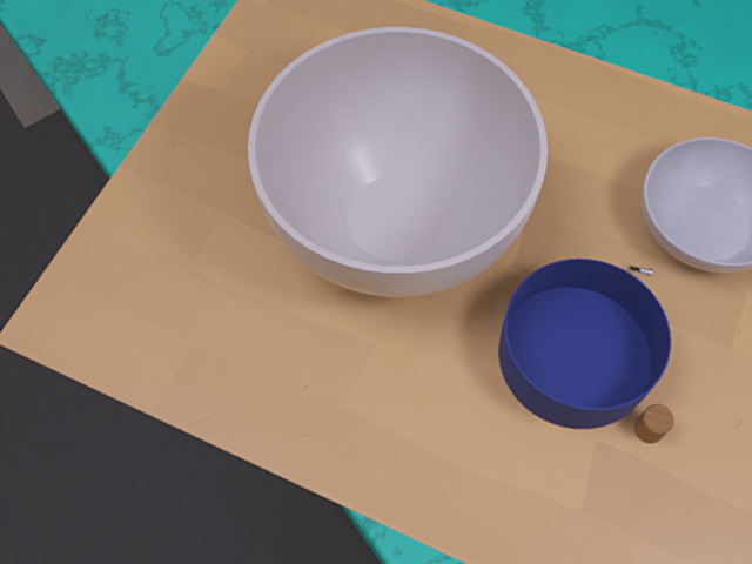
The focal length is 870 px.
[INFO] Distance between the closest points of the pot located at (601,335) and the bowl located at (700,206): 44 mm
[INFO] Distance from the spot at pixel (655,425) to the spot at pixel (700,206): 197 mm
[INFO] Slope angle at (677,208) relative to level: 0°
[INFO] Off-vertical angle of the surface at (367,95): 27°
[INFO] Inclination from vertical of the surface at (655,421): 89°
